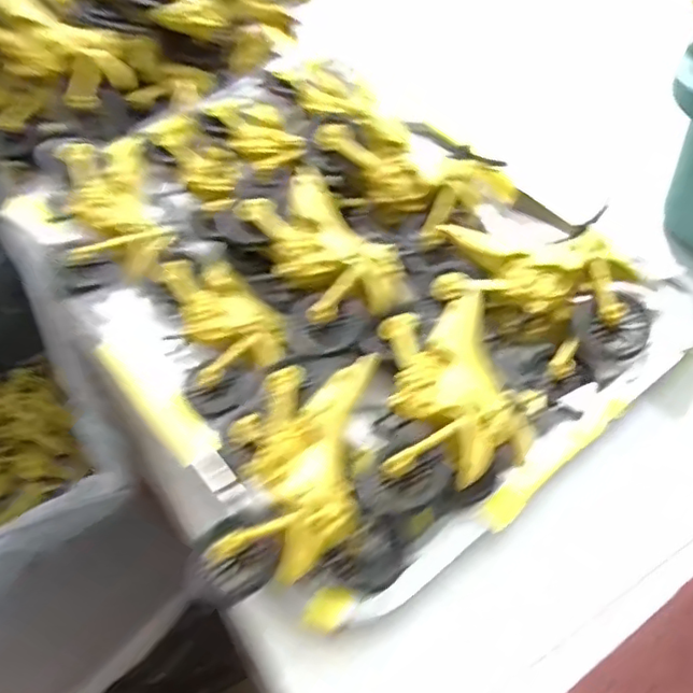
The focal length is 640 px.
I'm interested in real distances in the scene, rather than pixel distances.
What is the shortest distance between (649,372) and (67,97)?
0.393m

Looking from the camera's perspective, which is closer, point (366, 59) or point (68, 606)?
point (68, 606)

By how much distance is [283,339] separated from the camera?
1.156ft

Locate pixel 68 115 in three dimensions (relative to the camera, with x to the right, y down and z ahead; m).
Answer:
(-0.176, -0.146, 0.449)

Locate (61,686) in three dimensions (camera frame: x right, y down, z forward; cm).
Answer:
(-22.5, 27.2, 51.5)

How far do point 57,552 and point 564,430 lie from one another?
0.356 metres

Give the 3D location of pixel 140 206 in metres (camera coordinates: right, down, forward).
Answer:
(-0.127, -0.086, 0.427)

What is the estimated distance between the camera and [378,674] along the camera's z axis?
27.5cm

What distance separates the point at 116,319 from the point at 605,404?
0.269 m

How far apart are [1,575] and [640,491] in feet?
1.339

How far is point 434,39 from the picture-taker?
63.1 cm

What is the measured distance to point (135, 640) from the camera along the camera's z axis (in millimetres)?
544

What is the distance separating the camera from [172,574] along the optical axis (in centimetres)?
54.1

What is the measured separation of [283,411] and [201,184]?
18.2 cm

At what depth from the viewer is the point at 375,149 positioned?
37.9cm

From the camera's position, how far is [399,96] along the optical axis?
25.25 inches

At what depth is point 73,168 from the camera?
16.58 inches

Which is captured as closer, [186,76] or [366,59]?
[186,76]

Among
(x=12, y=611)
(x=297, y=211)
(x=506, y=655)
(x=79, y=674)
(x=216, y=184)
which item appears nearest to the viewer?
(x=506, y=655)

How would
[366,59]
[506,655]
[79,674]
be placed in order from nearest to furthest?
[506,655] < [79,674] < [366,59]

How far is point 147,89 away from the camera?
473 millimetres

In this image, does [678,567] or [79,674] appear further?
[79,674]

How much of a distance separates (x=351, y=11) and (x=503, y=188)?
301 mm
